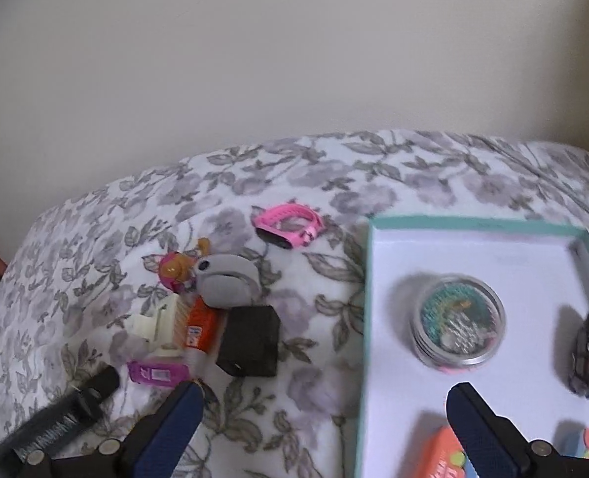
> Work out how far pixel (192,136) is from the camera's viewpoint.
Approximately 19 in
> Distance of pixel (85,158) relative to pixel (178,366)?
Approximately 22 in
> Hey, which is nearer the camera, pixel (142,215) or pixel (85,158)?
Pixel (142,215)
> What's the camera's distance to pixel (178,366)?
Approximately 8 in
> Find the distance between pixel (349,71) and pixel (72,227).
Approximately 22 in
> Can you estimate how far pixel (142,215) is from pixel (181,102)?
Approximately 8 in
